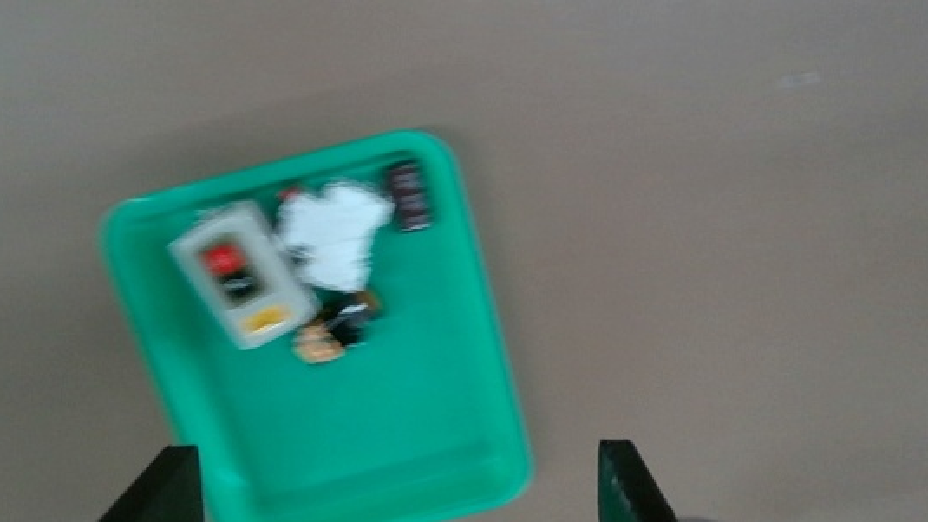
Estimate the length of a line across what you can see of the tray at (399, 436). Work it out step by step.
Actual size ≈ 26.7 cm
Edge pixels: (159, 393), (491, 306)
Apparent size = sqrt((491 - 159)^2 + (393 - 306)^2) = 343 px
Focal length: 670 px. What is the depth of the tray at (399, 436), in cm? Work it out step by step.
Depth = focal length * actual size / apparent size = 670 * 26.7 / 343 = 52.2 cm
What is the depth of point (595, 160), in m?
0.527
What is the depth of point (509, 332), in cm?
56.0
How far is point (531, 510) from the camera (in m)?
0.609
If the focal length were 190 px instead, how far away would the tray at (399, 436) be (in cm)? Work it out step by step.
Depth = focal length * actual size / apparent size = 190 * 26.7 / 343 = 14.8 cm
